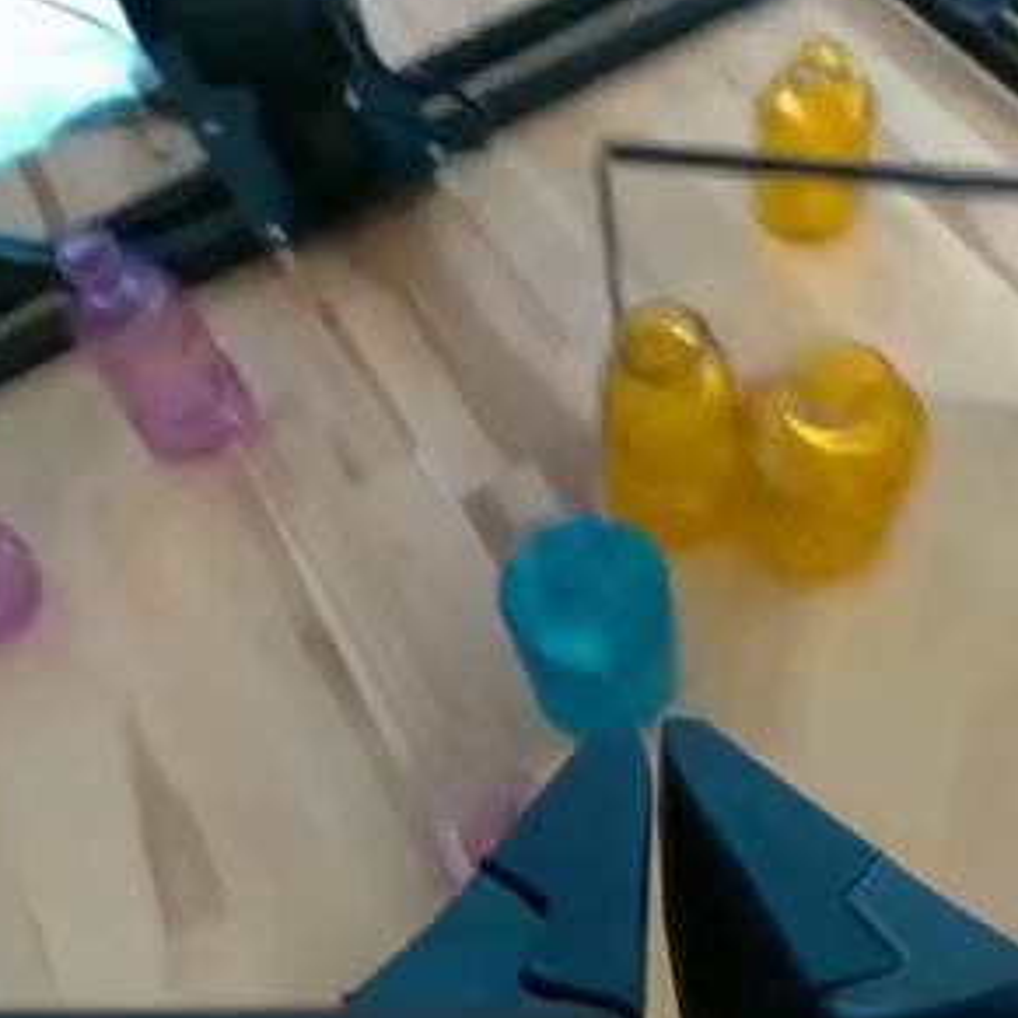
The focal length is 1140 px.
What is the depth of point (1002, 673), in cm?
46.0
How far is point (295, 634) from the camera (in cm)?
56.2
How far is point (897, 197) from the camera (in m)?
0.638
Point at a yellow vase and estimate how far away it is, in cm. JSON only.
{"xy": [669, 383], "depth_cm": 42.5}
